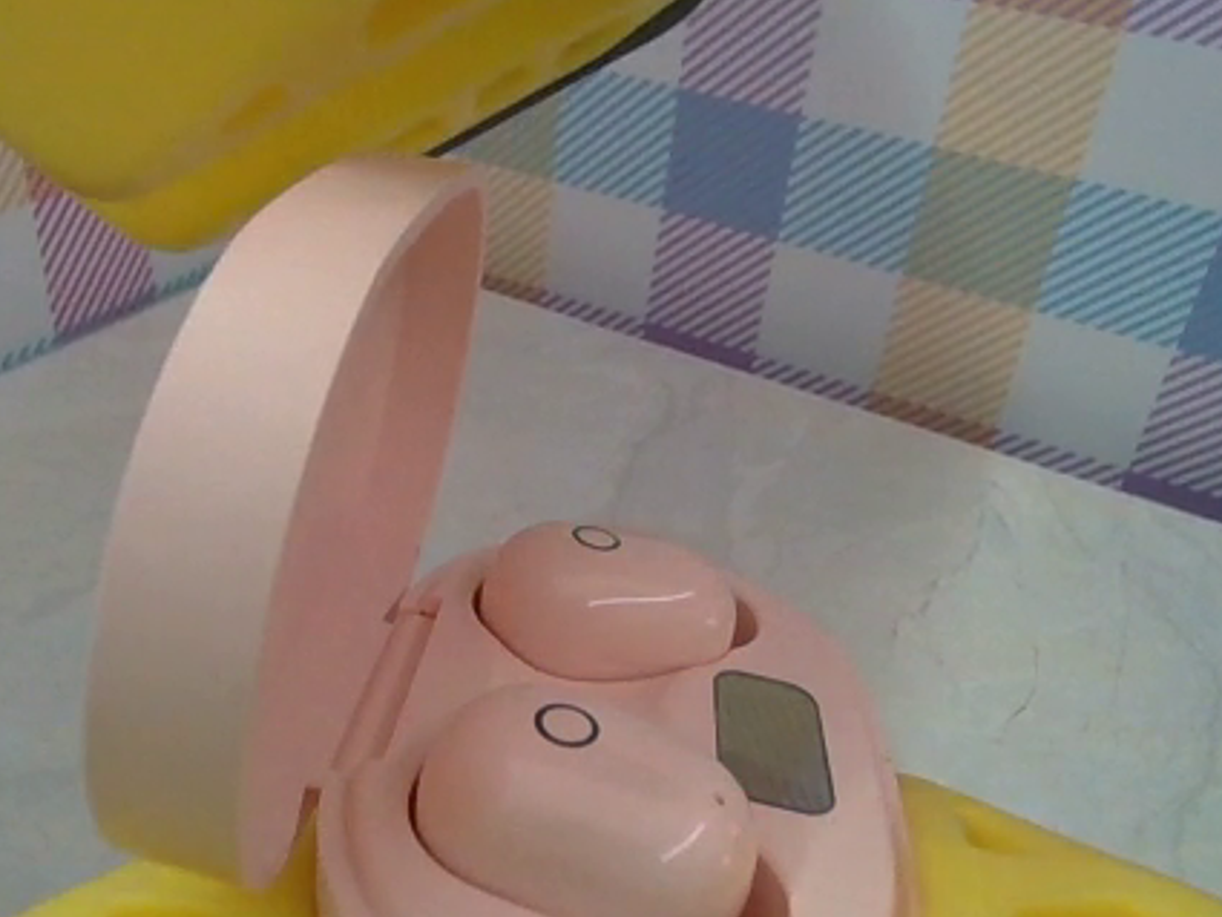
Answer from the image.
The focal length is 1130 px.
| the seated pink earbud @ x=559, y=803 long side | 0.8 inches |
| the seated pink earbud @ x=559, y=803 width estimate | 0.5 inches |
| the seated pink earbud @ x=559, y=803 z-depth | 2.4 inches |
| measured distance the pink oval plastic charging case @ x=214, y=659 to the seated pink earbud @ x=559, y=803 | 0.8 inches |
